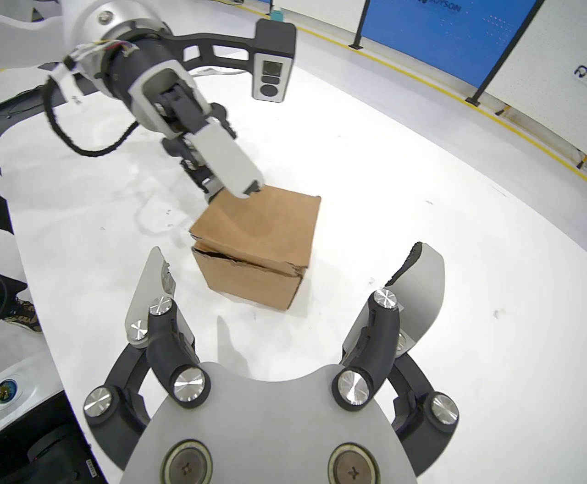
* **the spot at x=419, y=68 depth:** 209cm
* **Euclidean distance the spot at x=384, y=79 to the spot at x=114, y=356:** 257cm
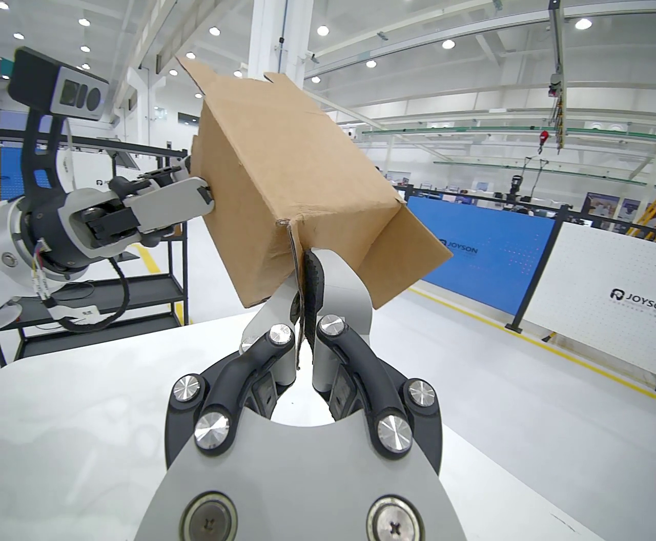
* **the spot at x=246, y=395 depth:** 7cm
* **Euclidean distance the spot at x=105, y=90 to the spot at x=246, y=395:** 26cm
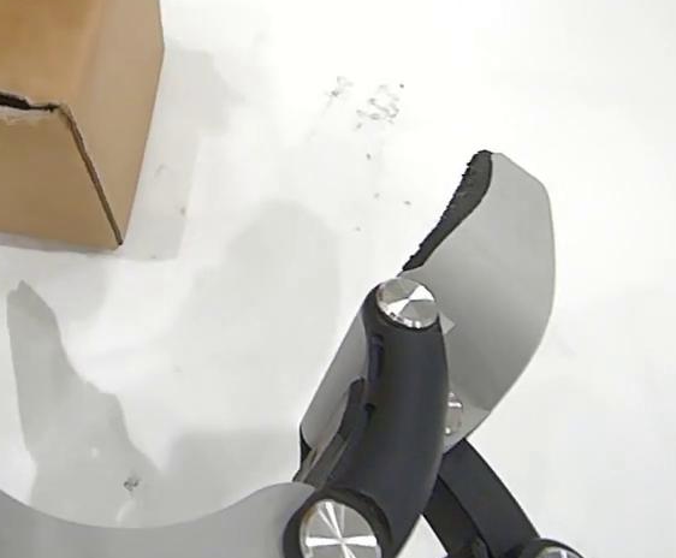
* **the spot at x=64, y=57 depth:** 10cm
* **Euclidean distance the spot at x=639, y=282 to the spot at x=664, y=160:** 4cm
